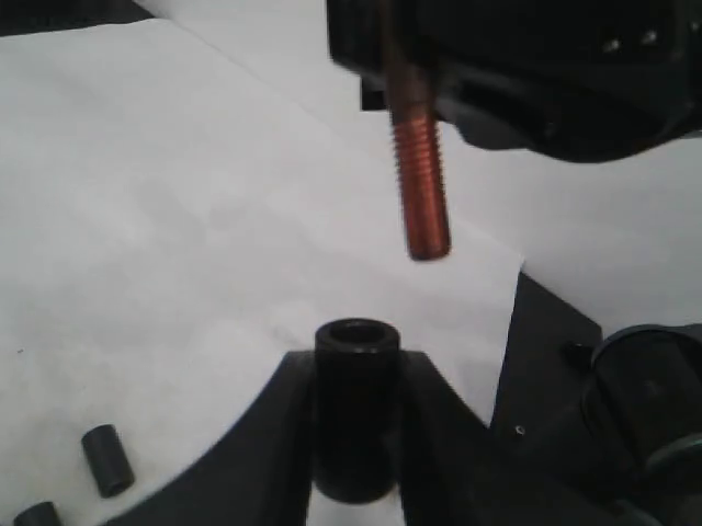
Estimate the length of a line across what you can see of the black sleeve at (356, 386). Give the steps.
Real span ≈ 3.6 cm
Opposite edges: (355, 503), (358, 319)
Apparent span = √((358 − 355)² + (503 − 319)²) = 184 px
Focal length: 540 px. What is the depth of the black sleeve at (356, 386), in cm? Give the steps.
Distance = focal length × real span / apparent span = 540 × 3.6 / 184 = 10.6 cm
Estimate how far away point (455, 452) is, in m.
0.077
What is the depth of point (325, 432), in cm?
10.6
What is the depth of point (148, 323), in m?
0.388
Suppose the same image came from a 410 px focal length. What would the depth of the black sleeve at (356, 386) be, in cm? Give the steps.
Distance = focal length × real span / apparent span = 410 × 3.6 / 184 = 8.0 cm
